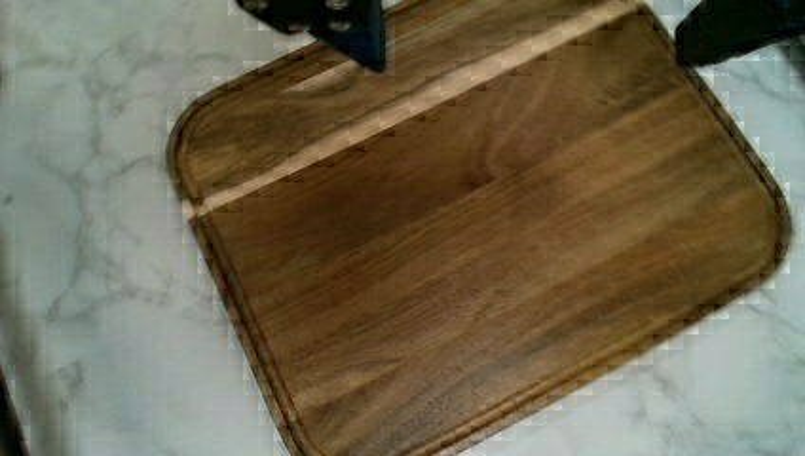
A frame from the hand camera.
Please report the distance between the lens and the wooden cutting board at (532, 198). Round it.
42 centimetres

